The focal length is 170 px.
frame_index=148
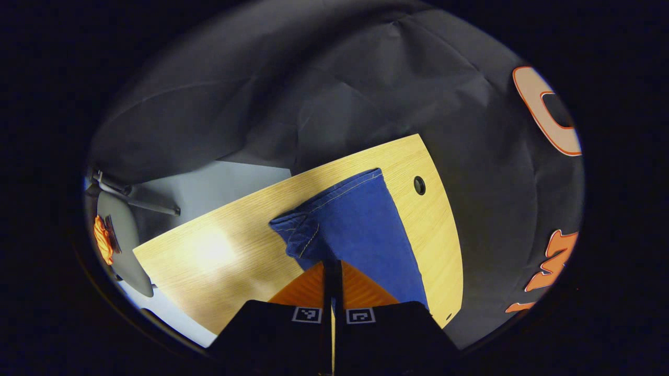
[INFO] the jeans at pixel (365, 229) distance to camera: 315mm
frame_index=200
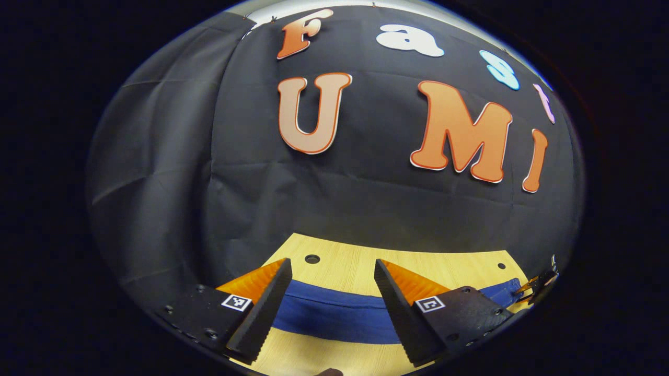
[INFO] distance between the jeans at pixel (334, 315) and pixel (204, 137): 737mm
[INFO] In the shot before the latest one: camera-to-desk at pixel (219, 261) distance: 190mm
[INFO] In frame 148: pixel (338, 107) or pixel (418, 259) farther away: Pixel (338, 107)
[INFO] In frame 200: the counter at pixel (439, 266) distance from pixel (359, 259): 321mm
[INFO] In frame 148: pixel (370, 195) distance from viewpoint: 334mm
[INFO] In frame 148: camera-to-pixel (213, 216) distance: 202mm
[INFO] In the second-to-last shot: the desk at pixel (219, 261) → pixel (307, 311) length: 210mm
